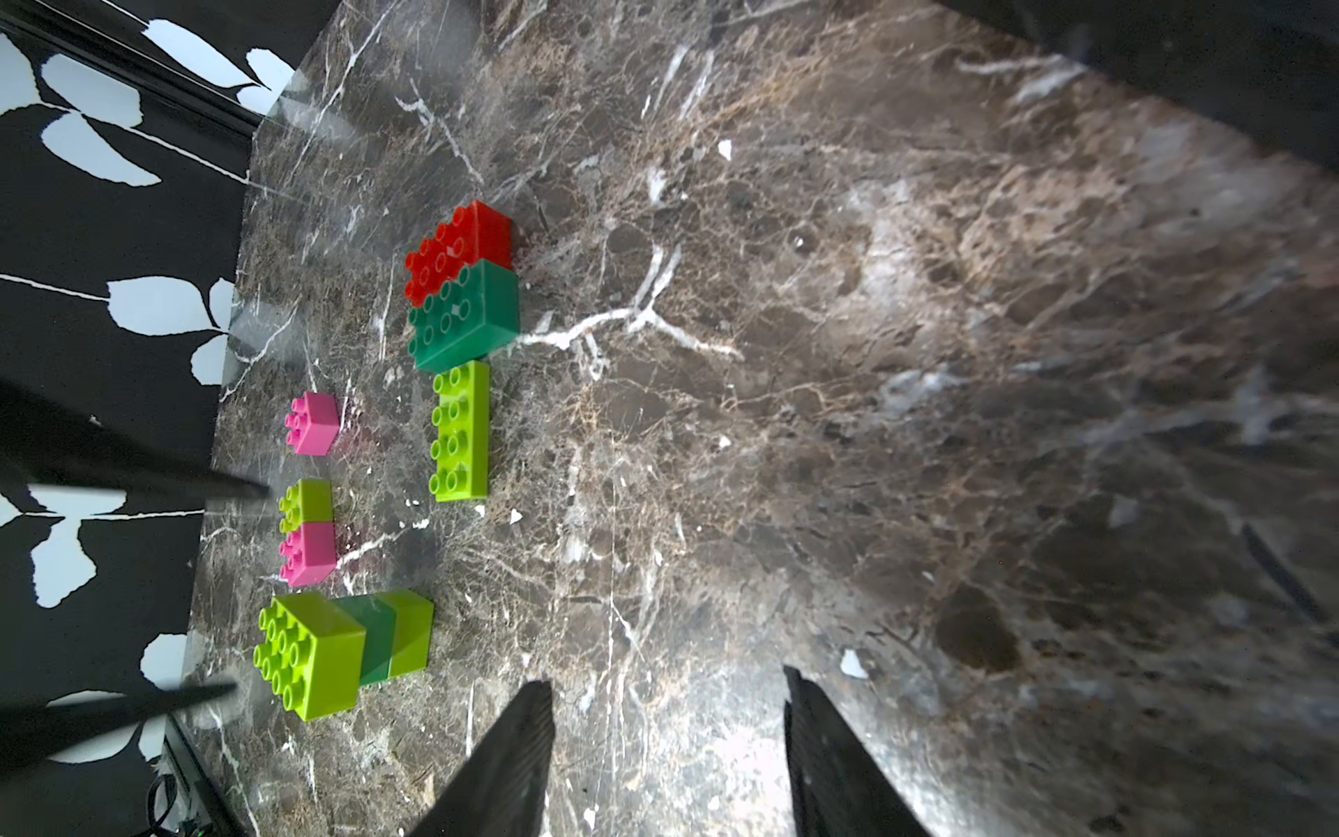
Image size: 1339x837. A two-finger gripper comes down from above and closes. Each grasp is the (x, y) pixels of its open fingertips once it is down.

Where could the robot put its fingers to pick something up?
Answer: [[434, 434], [506, 418]]

